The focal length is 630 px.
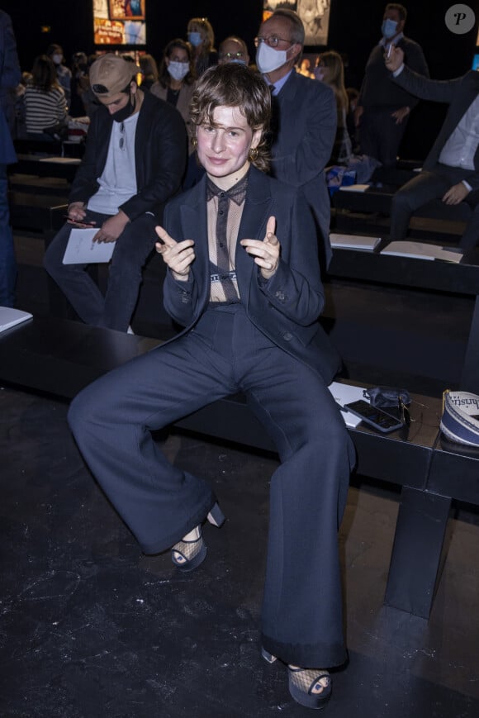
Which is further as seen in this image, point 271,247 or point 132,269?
point 132,269

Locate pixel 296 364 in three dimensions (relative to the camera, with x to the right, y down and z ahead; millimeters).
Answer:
(154, 16, 1687)

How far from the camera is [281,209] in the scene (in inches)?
66.6

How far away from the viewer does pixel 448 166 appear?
3734 mm

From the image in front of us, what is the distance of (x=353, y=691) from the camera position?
1477 mm

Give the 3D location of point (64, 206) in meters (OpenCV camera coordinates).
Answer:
(-0.98, -0.85, 3.53)

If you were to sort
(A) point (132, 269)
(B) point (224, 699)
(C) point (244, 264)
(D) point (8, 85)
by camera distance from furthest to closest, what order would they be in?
(D) point (8, 85), (A) point (132, 269), (C) point (244, 264), (B) point (224, 699)

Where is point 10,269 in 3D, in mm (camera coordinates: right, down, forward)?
(-1122, -437, 3070)

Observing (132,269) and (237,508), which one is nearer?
(237,508)

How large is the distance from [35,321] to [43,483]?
0.62 meters

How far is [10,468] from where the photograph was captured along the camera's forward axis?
231 cm

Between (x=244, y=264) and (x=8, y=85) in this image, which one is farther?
(x=8, y=85)

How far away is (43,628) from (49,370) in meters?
0.83

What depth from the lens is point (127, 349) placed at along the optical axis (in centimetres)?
216

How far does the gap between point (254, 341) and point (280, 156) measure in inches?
59.3

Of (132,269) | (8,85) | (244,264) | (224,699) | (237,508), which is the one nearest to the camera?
(224,699)

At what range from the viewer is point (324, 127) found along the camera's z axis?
9.48 ft

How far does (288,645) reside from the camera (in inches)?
56.1

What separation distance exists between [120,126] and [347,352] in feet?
5.27

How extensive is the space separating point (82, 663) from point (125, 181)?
7.33 feet

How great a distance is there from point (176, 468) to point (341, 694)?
70cm

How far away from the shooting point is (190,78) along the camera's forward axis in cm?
436

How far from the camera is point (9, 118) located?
4.43 metres
